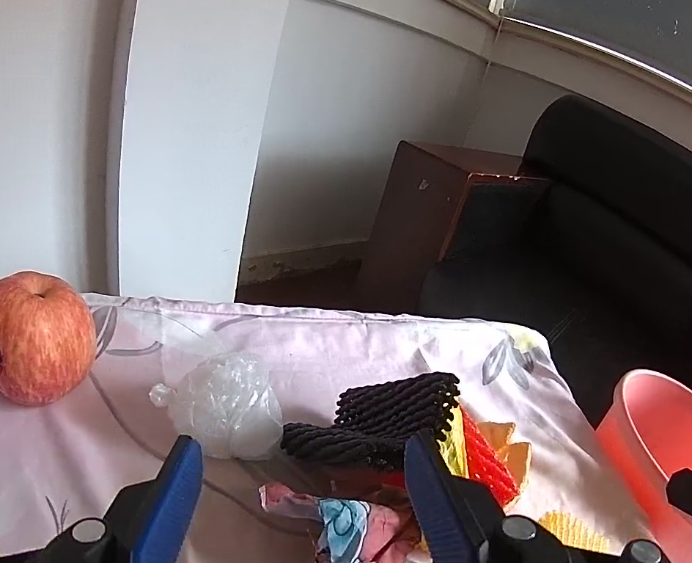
Operator: Distance of point column 449, row 0 from the lens?
Robot: 1.16m.
Operator: Point column 353, row 162 is how far from point column 519, row 81?
Robot: 0.69m.
Operator: If I'm looking through this camera, how far away is point column 519, row 81?
Robot: 1.42m.
Operator: Judging from the image, how far is point column 449, row 0 from point column 56, row 255?
Robot: 1.26m.
Operator: Camera distance of point column 470, row 64?
Robot: 1.44m.
Operator: Can you tell if point column 353, row 162 is more than 0.9m away from the camera? (Y/N)
Robot: Y.
Operator: camera to point column 364, row 172 distance pls
Robot: 1.41m.
Operator: Estimate depth: point column 351, row 158.
Robot: 1.35m.
